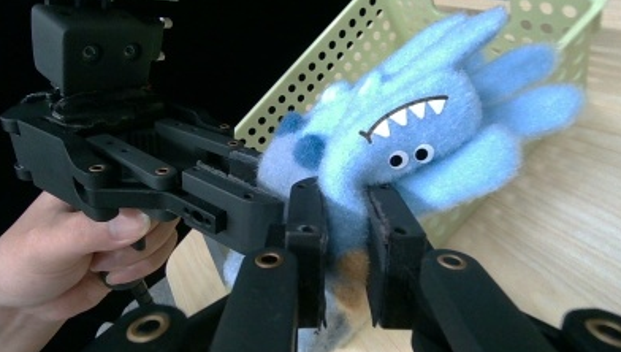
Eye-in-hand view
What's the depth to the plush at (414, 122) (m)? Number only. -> 0.089
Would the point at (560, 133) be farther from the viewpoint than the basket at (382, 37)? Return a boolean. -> false
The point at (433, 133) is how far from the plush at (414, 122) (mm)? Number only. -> 6
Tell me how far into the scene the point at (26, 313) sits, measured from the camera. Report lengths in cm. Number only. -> 18.4
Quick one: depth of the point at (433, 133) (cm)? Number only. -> 8.9
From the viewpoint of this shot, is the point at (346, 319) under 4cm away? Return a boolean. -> false
